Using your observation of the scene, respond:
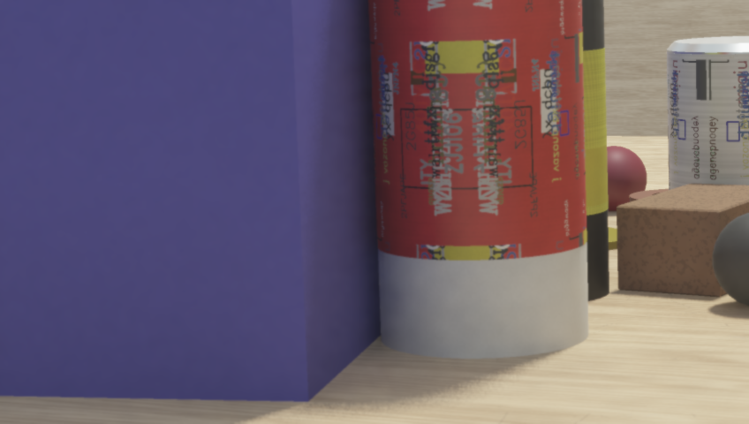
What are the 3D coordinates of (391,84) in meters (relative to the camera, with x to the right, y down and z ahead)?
(0.007, -0.052, 0.786)

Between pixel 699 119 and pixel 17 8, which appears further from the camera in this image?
pixel 699 119

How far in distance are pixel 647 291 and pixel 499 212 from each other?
0.162 m

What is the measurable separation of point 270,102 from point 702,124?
1.136ft

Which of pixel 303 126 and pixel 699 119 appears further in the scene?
pixel 699 119

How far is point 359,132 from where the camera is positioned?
79.9 cm

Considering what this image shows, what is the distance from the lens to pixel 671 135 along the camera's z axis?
1.009 meters

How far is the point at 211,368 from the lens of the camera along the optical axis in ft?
2.385

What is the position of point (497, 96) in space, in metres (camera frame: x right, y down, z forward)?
(0.049, -0.046, 0.769)

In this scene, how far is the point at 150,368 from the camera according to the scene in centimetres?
73.3

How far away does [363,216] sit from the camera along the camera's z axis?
806 millimetres

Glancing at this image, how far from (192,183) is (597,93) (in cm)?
24.5

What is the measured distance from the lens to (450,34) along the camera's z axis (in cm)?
76.7

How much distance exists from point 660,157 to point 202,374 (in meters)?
0.777

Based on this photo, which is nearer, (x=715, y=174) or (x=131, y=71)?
(x=131, y=71)

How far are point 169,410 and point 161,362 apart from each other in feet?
0.076

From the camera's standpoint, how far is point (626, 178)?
1157 mm

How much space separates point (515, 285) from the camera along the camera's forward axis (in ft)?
2.560

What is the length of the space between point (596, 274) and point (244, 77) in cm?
25.4

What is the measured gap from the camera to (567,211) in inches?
31.13

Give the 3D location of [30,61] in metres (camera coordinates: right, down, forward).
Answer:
(-0.128, -0.056, 0.726)
